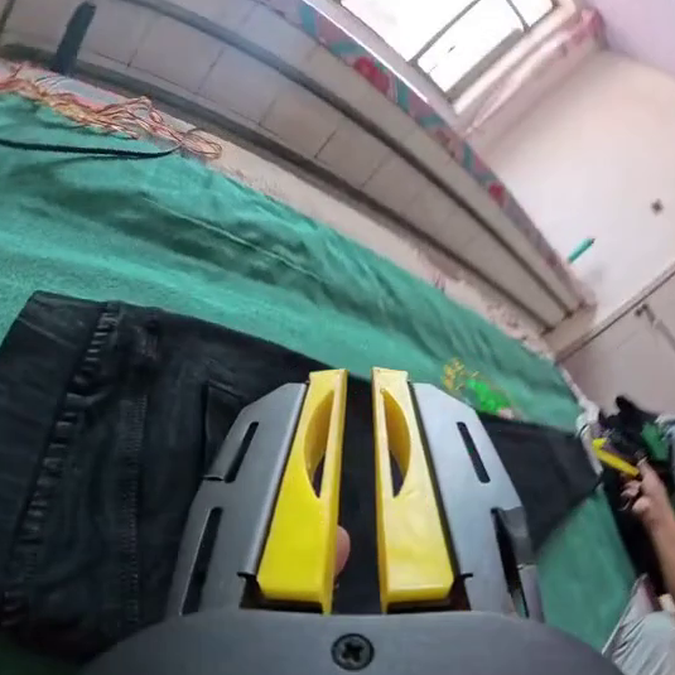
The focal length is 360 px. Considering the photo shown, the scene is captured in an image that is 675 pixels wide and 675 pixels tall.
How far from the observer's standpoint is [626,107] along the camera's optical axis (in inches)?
110.95

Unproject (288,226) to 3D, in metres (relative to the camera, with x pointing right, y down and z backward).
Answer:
(-0.088, -0.196, -0.614)

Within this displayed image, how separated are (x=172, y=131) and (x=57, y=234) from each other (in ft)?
1.426

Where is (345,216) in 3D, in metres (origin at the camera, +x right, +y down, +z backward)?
(0.018, -0.327, -0.935)

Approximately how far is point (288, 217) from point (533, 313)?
9.648 feet

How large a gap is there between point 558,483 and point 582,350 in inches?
117.10

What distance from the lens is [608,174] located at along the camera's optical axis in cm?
297.3

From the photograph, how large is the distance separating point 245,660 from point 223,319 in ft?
1.259

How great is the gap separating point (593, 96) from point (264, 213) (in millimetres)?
4962

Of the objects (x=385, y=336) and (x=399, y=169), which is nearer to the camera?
(x=385, y=336)

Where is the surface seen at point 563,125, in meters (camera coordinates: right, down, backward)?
(2.664, -2.683, -3.395)

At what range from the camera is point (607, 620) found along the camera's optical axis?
1.451 feet

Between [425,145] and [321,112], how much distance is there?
523mm

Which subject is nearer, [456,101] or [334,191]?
[334,191]

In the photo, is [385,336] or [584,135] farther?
[584,135]

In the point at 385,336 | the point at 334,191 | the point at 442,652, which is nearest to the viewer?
the point at 442,652

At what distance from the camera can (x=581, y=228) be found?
316.5cm

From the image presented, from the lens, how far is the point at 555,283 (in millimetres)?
2655

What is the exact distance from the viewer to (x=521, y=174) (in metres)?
3.722

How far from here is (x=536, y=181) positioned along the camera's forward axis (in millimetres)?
3580

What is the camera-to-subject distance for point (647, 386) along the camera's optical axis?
2442 millimetres

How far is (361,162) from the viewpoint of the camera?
5.021 feet

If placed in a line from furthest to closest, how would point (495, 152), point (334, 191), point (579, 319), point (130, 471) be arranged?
point (495, 152) → point (579, 319) → point (334, 191) → point (130, 471)
